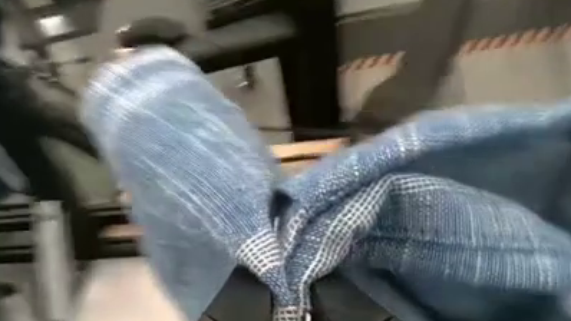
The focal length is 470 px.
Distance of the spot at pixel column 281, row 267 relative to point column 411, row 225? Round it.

roughly 5 centimeters

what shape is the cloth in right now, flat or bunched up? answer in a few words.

bunched up and draping to both sides

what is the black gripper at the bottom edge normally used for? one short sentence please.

it's used for grabbing and holding things.

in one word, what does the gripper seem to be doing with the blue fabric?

holding

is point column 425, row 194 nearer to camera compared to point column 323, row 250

no

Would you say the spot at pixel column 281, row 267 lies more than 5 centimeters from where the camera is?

yes

